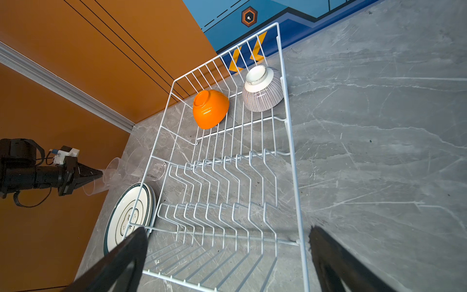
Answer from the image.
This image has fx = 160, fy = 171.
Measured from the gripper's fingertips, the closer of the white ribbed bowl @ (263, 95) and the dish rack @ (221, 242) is the dish rack.
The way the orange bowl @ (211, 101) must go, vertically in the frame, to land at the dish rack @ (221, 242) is down.
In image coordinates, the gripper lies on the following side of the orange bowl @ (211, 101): right.
